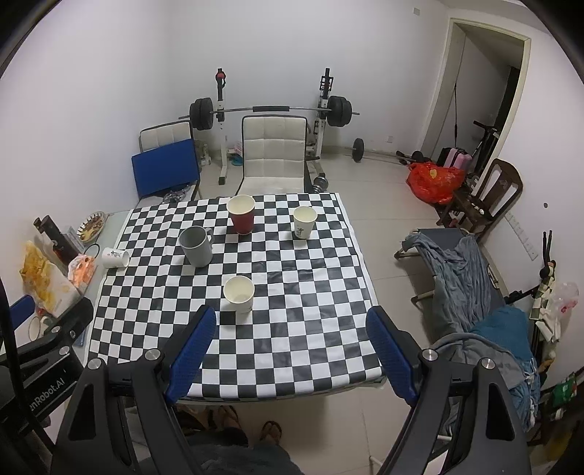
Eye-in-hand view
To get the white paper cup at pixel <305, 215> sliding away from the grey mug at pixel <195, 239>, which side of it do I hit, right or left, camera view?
Left.

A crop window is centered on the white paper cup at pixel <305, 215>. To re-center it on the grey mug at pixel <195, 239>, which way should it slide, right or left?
Left.

